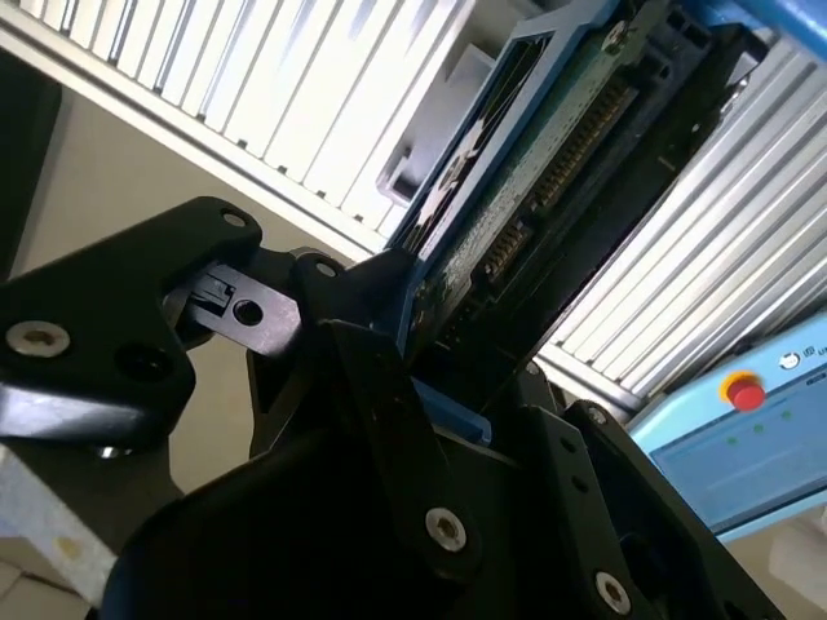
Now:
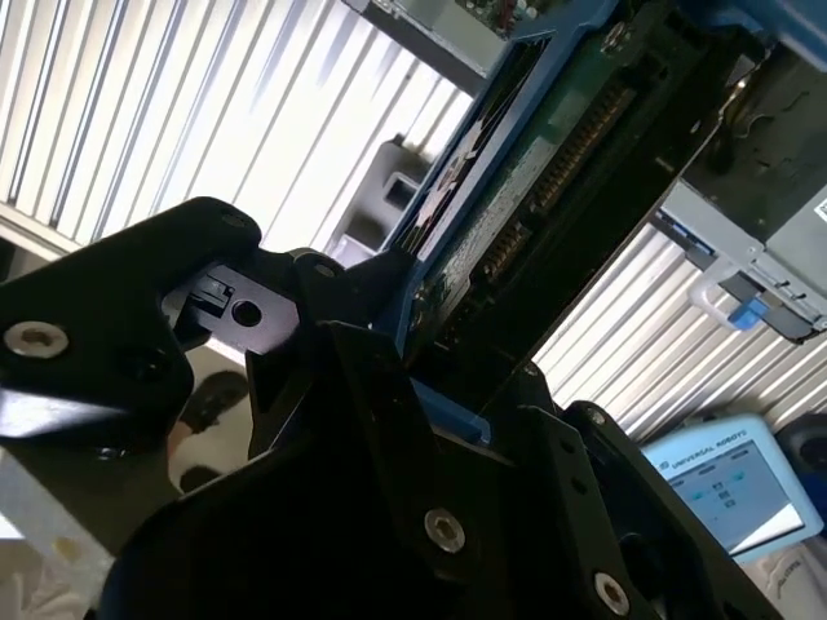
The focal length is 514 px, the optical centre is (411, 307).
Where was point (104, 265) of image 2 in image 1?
on the gripper
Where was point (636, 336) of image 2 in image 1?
[781, 196]
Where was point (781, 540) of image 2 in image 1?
out of view
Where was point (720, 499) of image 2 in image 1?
out of view
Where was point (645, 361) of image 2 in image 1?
[787, 228]
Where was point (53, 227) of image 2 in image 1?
[111, 68]
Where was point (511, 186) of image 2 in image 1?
moved
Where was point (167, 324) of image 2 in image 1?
on the gripper
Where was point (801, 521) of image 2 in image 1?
out of view
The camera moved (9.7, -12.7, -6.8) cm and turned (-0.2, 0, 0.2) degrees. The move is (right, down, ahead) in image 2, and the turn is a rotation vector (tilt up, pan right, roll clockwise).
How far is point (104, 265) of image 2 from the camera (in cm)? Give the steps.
In image 1: it moves with the camera, so can't triangulate
Depth ~ 8.3 cm
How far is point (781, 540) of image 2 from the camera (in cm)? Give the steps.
In image 1: out of view, so can't triangulate
Depth ~ 58.1 cm
